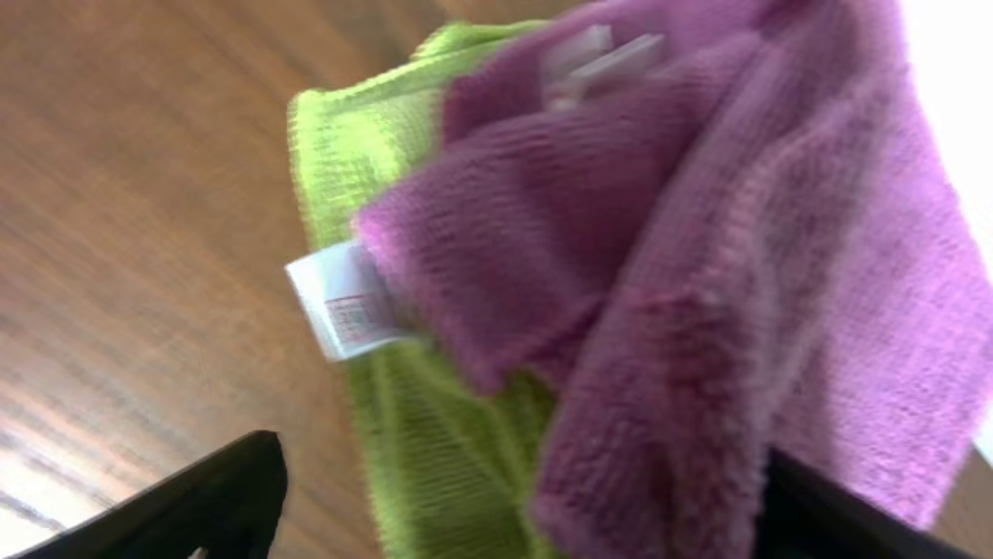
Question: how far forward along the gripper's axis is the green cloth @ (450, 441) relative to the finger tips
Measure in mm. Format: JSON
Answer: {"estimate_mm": 29}

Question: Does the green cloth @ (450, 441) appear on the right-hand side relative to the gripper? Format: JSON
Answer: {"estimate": false}

